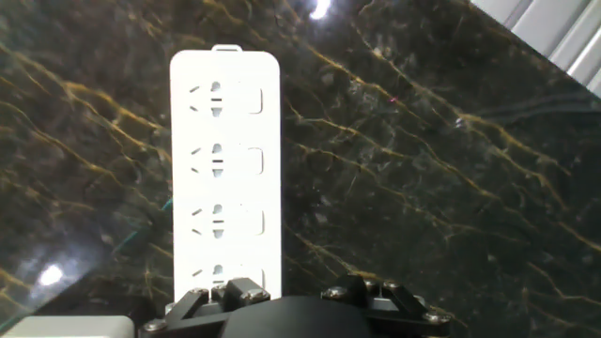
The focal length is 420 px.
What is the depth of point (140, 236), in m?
0.315
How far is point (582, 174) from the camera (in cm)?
34.3
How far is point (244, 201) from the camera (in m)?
0.292
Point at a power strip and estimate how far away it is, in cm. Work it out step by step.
Location: (225, 169)
Edges: (172, 175), (280, 173)
Size in the image = √((280 - 172)² + (175 - 173)²) = 108 px
Actual size ≈ 7.3 cm
Depth = focal length · actual size / size in the image = 420 · 7.3 / 108 = 28.4 cm
